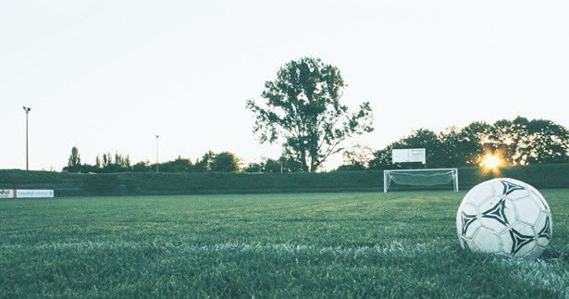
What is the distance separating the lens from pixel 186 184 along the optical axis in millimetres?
33594

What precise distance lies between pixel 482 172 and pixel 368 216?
91.2ft

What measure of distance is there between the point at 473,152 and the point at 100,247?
63359mm

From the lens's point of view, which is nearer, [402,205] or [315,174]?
[402,205]

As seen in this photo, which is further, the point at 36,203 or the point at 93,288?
the point at 36,203

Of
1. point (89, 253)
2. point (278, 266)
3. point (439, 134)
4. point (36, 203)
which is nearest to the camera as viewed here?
point (278, 266)

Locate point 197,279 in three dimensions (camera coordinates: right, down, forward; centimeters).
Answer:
(-54, 80, 239)

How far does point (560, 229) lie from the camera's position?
482 cm

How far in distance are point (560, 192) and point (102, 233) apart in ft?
76.0

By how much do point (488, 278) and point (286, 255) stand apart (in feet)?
4.68

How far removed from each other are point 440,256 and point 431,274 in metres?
0.57

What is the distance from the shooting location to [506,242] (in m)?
2.88

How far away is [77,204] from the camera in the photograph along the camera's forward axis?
1525 cm

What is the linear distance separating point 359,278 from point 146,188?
3259 centimetres

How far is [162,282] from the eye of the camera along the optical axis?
7.64ft

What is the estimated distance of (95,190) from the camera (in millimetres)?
31594

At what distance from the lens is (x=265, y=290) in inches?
84.4

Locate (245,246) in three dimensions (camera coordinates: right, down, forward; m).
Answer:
(-0.37, 0.92, 3.68)

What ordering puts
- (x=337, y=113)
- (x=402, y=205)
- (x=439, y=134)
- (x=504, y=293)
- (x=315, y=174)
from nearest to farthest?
1. (x=504, y=293)
2. (x=402, y=205)
3. (x=315, y=174)
4. (x=337, y=113)
5. (x=439, y=134)

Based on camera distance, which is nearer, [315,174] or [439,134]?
[315,174]

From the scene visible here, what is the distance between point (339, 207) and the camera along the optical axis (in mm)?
10023

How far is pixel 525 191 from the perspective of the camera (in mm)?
3045

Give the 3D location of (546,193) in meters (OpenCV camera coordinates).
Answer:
(12.43, 2.11, 18.42)
